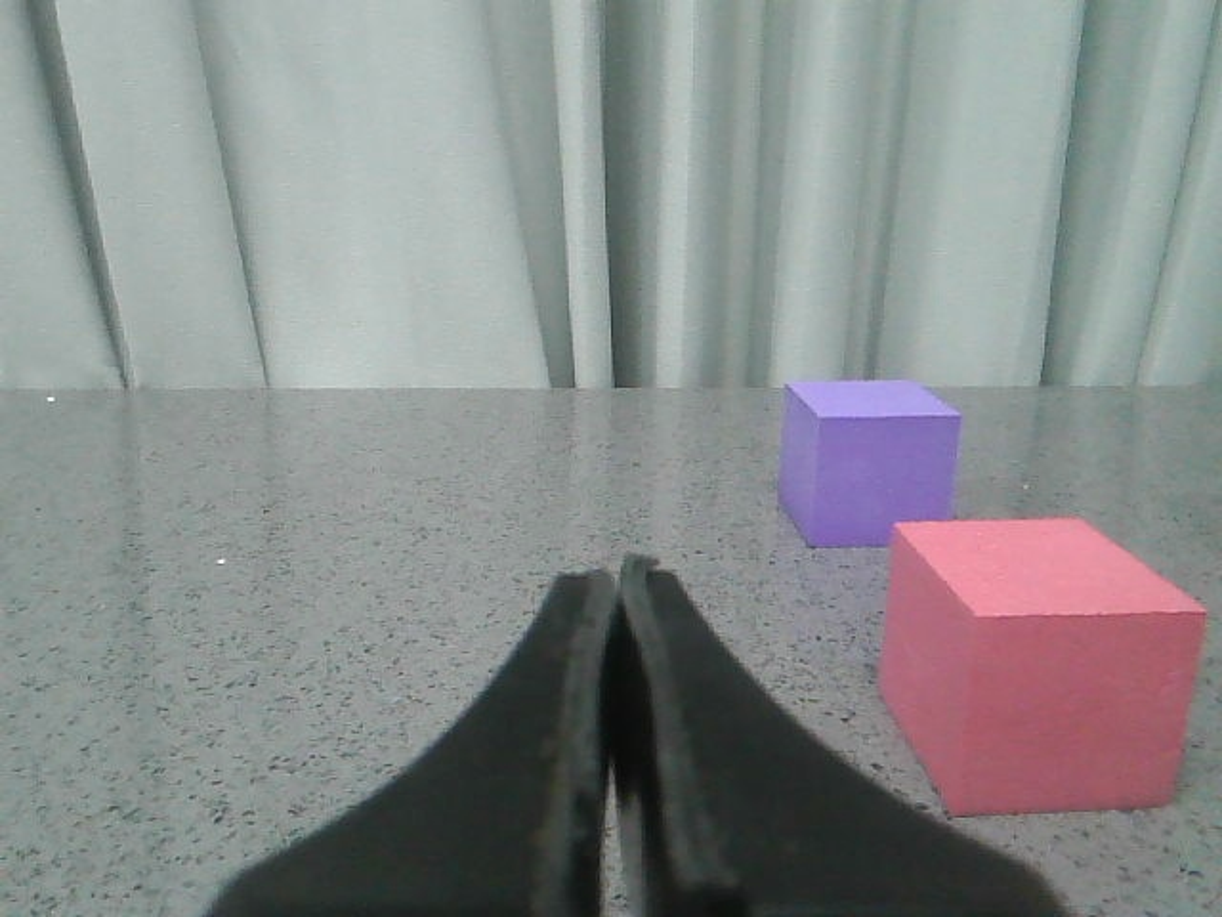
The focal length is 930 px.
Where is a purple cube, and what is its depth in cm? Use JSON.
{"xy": [871, 461], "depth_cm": 39.6}
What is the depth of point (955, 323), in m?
0.669
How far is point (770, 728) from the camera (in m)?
0.076
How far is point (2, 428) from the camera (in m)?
0.571
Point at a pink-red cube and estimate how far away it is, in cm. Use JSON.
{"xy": [1037, 658], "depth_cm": 23.6}
